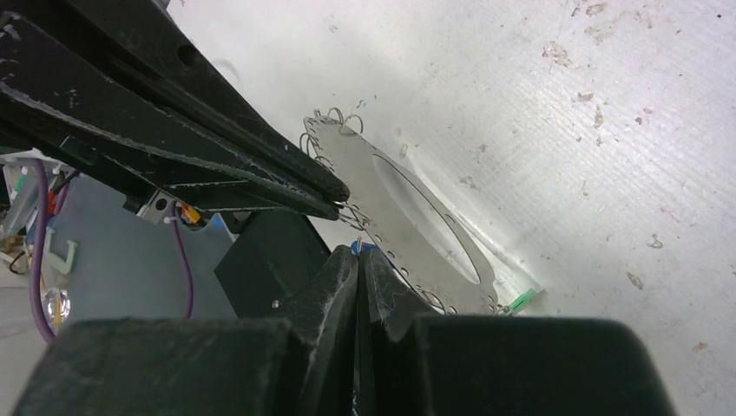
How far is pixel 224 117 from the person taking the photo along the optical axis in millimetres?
141

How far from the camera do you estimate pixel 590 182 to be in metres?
0.228

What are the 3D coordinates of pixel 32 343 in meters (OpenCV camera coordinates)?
(-0.569, 0.233, 0.637)

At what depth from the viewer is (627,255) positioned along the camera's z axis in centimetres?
21.6

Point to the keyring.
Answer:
(351, 165)

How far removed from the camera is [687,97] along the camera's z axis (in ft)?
0.673

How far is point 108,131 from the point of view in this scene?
124mm

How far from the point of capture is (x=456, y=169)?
0.906ft

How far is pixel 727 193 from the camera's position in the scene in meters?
0.194

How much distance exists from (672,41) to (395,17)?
19.1cm

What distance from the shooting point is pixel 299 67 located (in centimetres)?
37.0

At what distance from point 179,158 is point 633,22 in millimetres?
259

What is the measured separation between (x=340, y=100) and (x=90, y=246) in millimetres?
519

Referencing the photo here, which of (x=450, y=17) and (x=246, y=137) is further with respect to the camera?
(x=450, y=17)

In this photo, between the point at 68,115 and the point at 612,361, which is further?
the point at 68,115

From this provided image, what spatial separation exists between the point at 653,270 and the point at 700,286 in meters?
0.021

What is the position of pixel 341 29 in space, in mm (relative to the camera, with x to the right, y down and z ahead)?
(-22, -163, 344)

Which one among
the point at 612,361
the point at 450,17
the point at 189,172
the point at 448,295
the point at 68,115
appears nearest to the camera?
the point at 612,361
